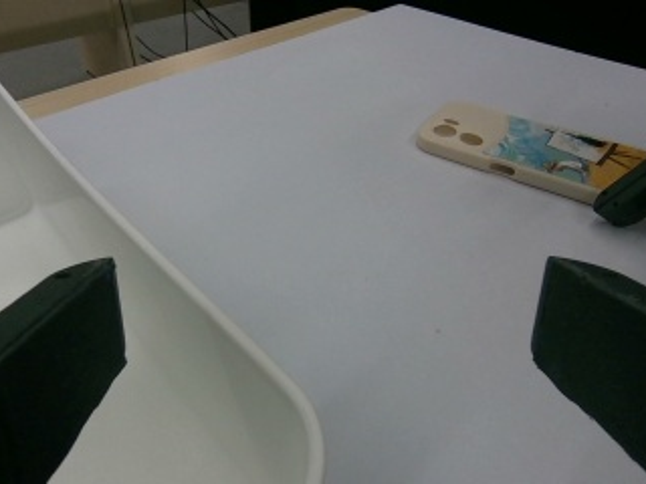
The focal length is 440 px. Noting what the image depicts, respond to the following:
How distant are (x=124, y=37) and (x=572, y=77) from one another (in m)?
1.570

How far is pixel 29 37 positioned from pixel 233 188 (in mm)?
1521

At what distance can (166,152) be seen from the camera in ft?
1.094

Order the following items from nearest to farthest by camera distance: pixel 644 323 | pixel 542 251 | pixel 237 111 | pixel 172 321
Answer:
pixel 644 323 < pixel 172 321 < pixel 542 251 < pixel 237 111

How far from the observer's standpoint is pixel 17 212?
26.6 centimetres

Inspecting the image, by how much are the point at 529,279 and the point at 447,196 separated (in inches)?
3.22

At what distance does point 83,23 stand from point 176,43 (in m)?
0.755

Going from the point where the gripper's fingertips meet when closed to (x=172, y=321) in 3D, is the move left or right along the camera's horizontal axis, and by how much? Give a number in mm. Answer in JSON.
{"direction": "left", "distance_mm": 52}

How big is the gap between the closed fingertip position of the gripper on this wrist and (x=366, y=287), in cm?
13.6

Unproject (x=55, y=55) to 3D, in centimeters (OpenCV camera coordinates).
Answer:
(-135.8, -94.9, 211.4)

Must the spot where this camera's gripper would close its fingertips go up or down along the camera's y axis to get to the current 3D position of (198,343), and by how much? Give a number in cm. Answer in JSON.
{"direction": "down", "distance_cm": 2.4}

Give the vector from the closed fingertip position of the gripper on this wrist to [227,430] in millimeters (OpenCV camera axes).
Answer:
(-38, 65, 52)

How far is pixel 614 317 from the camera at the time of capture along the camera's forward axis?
76mm

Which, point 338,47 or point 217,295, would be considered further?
point 338,47

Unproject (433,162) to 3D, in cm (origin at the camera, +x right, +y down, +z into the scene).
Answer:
(8.4, -6.2, 34.5)

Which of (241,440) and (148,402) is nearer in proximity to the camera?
(241,440)

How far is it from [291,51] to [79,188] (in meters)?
0.402

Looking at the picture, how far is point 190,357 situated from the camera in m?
0.151

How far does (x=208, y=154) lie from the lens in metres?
0.335

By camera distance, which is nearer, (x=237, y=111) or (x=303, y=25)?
(x=237, y=111)

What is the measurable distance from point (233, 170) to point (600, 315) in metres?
0.276

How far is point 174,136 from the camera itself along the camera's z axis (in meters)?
0.352

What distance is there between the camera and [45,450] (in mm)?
64

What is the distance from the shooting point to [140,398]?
0.621ft

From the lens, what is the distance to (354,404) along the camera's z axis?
0.196 m

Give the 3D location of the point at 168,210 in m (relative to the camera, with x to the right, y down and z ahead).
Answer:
(-0.102, -0.021, 0.283)

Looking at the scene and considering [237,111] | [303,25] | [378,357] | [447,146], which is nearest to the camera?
[378,357]
